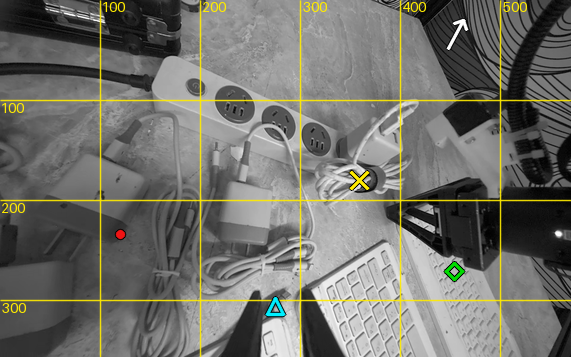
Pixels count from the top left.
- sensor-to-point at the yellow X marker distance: 17.6 centimetres
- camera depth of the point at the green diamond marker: 29.0 centimetres
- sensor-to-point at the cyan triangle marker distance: 17.4 centimetres
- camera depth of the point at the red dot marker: 13.8 centimetres
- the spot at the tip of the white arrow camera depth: 50.0 centimetres
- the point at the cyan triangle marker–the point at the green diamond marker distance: 28.2 centimetres
